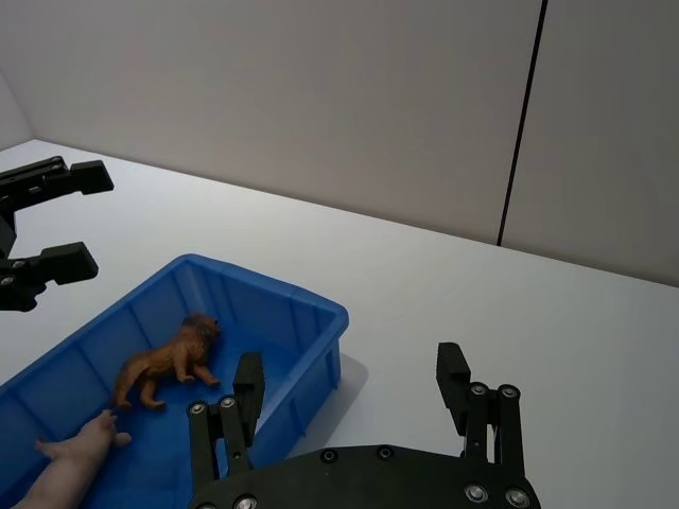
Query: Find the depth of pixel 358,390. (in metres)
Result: 0.339 m
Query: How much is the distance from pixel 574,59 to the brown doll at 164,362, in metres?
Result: 0.422 m
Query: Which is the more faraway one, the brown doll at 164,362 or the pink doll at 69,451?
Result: the brown doll
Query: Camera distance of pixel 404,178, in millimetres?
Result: 500 mm
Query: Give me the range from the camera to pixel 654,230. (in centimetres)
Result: 38.8 cm
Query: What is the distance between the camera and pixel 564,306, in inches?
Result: 15.5 in
